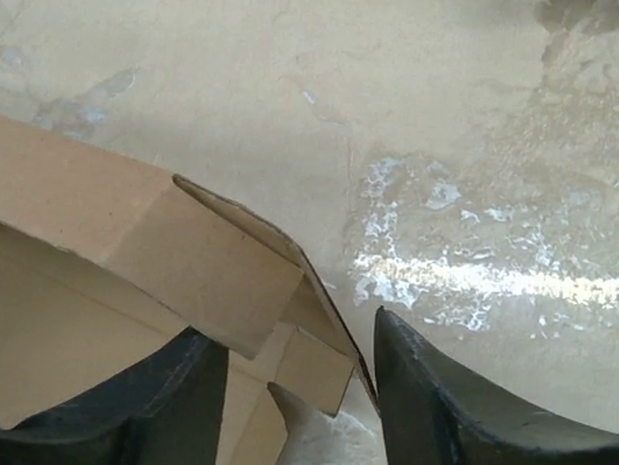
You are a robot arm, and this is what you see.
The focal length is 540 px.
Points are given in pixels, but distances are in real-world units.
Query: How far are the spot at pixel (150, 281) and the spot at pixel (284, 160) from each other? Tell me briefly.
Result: Around 6.6 inches, point to point.
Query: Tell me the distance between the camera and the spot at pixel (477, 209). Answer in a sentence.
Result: The spot at pixel (477, 209) sits about 10.2 inches away.
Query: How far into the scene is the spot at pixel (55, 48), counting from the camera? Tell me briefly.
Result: Looks like 12.9 inches.
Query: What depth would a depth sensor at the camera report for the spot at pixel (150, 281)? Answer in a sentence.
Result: It's about 4.9 inches away.
